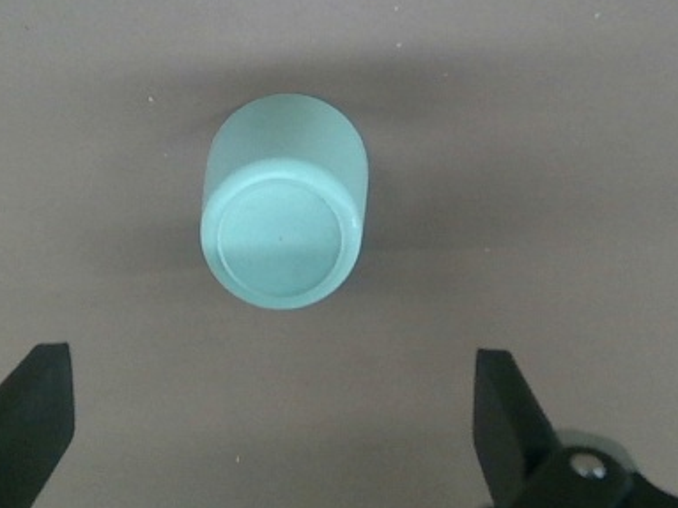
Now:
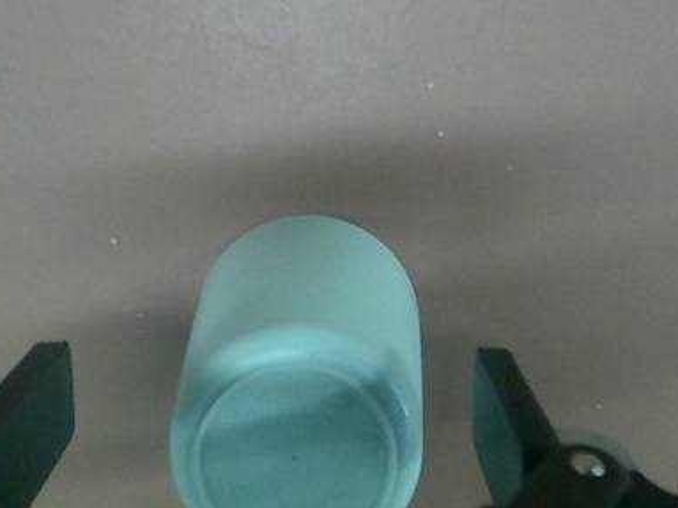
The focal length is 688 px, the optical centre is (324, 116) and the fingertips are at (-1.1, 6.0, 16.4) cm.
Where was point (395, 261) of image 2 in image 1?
[354, 130]
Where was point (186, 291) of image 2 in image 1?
[202, 139]
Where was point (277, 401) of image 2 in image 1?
[269, 204]
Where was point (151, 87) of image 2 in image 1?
out of view
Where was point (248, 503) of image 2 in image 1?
[250, 264]
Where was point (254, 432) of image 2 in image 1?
[254, 222]
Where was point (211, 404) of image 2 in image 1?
[227, 204]
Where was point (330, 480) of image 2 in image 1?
[302, 253]
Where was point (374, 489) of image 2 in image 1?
[329, 262]
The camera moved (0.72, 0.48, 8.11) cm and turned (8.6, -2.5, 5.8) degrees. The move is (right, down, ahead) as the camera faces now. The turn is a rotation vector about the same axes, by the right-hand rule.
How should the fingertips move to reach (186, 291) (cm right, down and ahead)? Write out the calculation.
Match in image 1: (202, 139)
Lens distortion: small
Without the rotation = (202, 139) rotated by (-8.6, 2.5, -5.8) degrees = (239, 254)
Shift in x = 239 - 186 = 53 px
Pixels from centre = 239 - 324 = -85 px
Depth = (focal length * move right - pixels from centre * move ahead) / shift = (688 * 0.72 - (-85) * 8.11) / 53 = (495.36 - (-689.35)) / 53 = 1184.71 / 53 = 22.4 cm
Right of the camera = (x - centre x) * depth / focal length = (186 - 324) * 22.4 / 688 = -4.5 cm
Down from the camera = (y - centre y) * depth / focal length = (291 - 116) * 22.4 / 688 = 5.7 cm
Offset = (right, down, depth) - fingertips = (-4.5, 5.7, 22.4) - (-1.1, 6.0, 16.4) = (-3.4, -0.3, 6.0) cm
Between the fingers? no
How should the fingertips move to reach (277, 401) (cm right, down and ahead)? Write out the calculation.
Match in image 1: (269, 204)
Lens distortion: small
Without the rotation = (269, 204) rotated by (-8.6, 2.5, -5.8) degrees = (313, 315)
Shift in y = 315 - 401 = -86 px
Pixels from centre = 315 - 116 = 199 px
Depth = (focal length * move down - pixels from centre * move ahead) / shift = (688 * 0.48 - 199 * 8.11) / (-86) = (330.24 - 1613.89) / (-86) = -1283.65 / (-86) = 14.9 cm
Right of the camera = (x - centre x) * depth / focal length = (277 - 324) * 14.9 / 688 = -1.0 cm
Down from the camera = (y - centre y) * depth / focal length = (401 - 116) * 14.9 / 688 = 6.2 cm
Offset = (right, down, depth) - fingertips = (-1.0, 6.2, 14.9) - (-1.1, 6.0, 16.4) = (0.1, 0.2, -1.5) cm
Between the fingers? yes
